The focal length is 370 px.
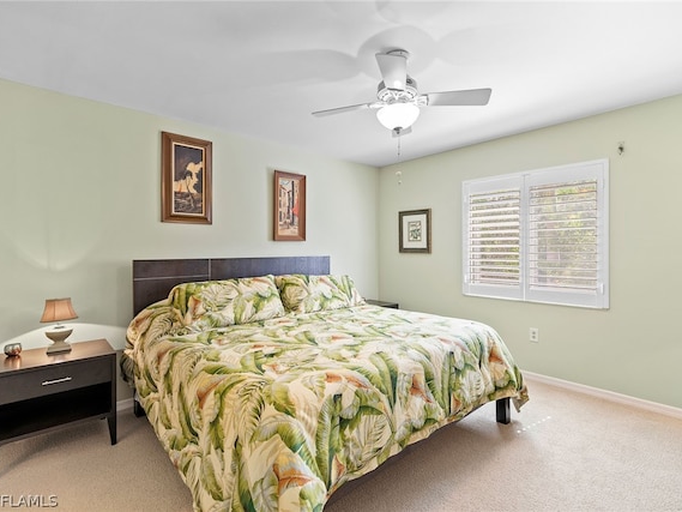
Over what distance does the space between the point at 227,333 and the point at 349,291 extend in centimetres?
147

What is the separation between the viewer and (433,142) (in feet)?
12.7

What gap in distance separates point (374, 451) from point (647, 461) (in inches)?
69.8

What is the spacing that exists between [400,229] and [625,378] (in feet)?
9.14

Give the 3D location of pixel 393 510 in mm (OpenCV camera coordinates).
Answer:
(269, 1282, 1840)

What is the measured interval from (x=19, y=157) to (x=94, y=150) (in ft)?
1.47

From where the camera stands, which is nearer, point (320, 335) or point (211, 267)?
point (320, 335)

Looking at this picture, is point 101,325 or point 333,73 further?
point 101,325

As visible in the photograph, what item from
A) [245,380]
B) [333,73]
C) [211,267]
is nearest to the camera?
[245,380]

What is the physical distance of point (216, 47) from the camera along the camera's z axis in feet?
7.01

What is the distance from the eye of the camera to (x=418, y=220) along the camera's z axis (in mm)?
4576

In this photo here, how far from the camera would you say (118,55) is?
224 centimetres

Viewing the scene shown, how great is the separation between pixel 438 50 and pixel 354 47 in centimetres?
49

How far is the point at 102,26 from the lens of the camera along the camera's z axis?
6.42 feet

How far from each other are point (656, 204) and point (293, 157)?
3.37 meters

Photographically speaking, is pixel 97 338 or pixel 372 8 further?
pixel 97 338

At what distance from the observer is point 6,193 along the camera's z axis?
2.57 m

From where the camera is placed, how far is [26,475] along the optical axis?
2194mm

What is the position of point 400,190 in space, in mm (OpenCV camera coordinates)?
(797, -870, 4806)

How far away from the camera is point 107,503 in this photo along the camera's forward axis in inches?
77.0

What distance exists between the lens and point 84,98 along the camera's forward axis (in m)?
2.86

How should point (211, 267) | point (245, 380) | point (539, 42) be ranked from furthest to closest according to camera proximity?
1. point (211, 267)
2. point (539, 42)
3. point (245, 380)

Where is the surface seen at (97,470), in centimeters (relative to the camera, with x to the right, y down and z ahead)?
(-144, 127, 223)
